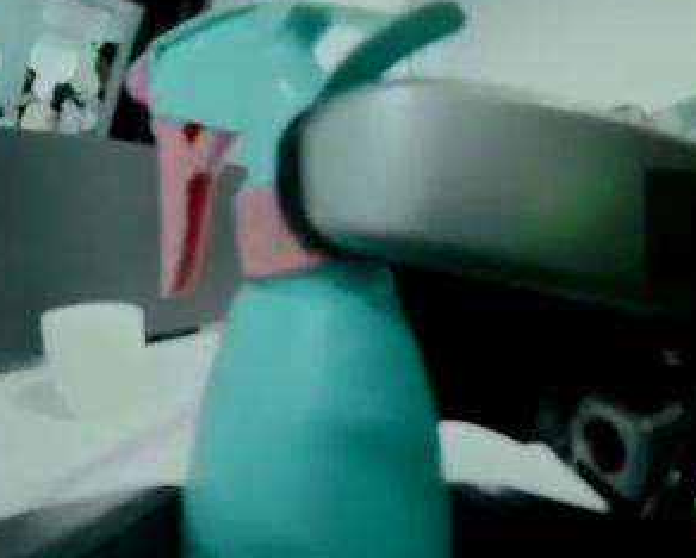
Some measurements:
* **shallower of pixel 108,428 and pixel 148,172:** pixel 108,428
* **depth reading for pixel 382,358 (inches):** 3.1
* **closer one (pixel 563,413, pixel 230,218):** pixel 563,413
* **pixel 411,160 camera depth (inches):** 2.3
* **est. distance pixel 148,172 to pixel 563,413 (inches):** 17.8
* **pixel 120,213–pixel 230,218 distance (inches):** 6.5
